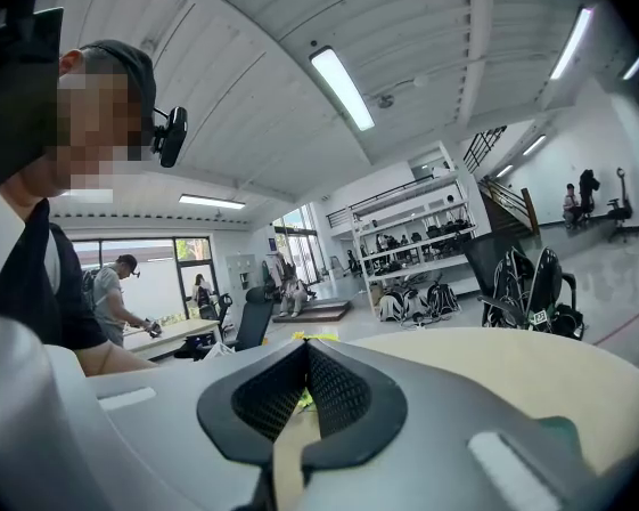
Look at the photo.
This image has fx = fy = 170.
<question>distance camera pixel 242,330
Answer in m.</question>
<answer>1.458</answer>
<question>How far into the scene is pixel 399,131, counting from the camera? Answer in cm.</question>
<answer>245.8</answer>
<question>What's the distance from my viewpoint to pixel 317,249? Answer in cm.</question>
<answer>571.3</answer>
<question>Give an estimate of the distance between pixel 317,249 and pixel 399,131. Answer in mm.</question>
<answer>4049</answer>
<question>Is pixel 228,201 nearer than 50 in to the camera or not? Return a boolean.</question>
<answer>False</answer>
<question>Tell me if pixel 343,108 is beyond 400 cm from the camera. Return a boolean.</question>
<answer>False</answer>
